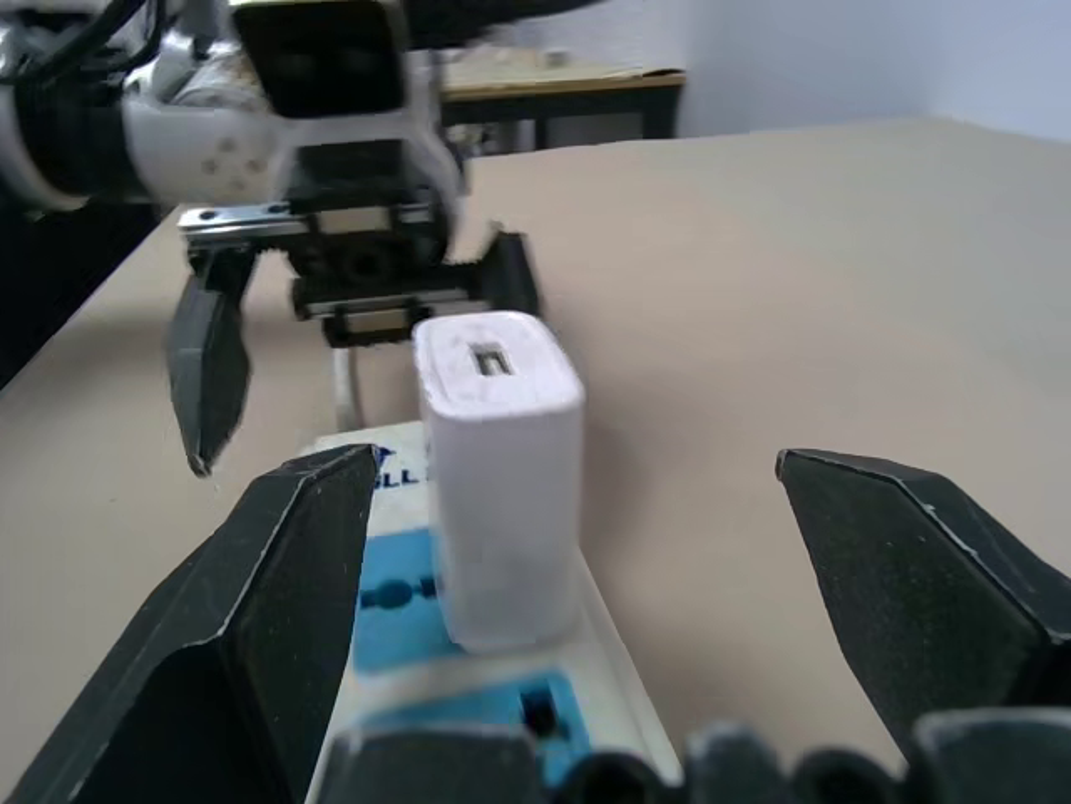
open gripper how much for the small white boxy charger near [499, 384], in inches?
1.0 in
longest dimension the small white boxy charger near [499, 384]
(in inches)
2.6 in
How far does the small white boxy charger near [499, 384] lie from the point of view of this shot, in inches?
4.4 in
